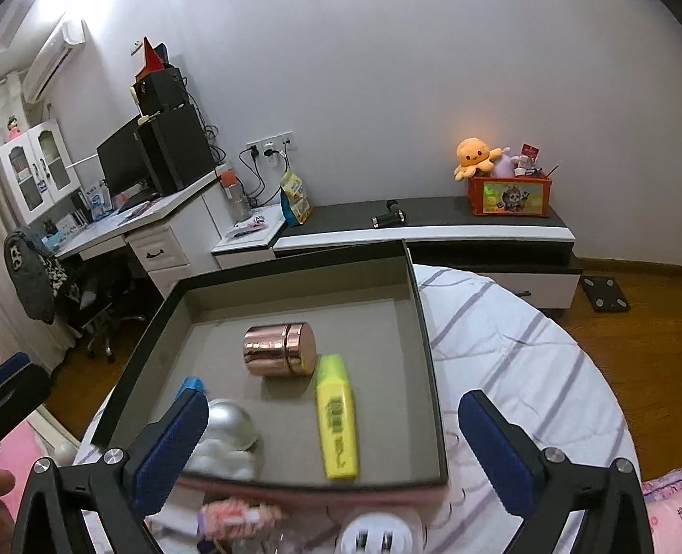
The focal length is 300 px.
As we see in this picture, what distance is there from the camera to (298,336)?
23.1 centimetres

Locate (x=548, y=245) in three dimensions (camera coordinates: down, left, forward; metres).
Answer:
(-0.131, -0.742, 0.888)

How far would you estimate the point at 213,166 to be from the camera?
4.217 ft

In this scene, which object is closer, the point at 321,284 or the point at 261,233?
the point at 321,284

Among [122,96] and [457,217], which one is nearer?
[457,217]

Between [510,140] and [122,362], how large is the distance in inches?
91.83

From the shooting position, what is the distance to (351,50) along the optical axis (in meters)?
0.96

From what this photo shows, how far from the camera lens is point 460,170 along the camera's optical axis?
3.411 feet

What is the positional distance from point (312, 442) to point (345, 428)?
0.105 feet

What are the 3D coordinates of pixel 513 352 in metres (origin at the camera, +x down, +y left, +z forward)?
(0.061, -0.149, 0.221)

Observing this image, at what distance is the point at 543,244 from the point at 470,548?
104.1 centimetres

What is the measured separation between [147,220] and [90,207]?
1361 mm

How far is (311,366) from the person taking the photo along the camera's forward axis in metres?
0.24

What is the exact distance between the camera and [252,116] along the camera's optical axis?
1.20 m

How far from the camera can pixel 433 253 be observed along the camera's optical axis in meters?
1.03

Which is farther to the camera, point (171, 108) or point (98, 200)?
point (98, 200)

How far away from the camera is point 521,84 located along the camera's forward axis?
863 millimetres

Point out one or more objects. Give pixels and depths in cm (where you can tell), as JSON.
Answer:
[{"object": "yellow highlighter", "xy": [335, 423], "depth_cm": 19.4}, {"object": "copper tin", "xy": [281, 349], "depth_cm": 22.8}, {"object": "white plug adapter", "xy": [376, 545], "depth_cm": 9.8}, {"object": "dark shallow box", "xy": [429, 344]}, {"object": "white striped cloth", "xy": [507, 344], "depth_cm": 23.0}, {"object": "blue highlighter", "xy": [190, 384]}]
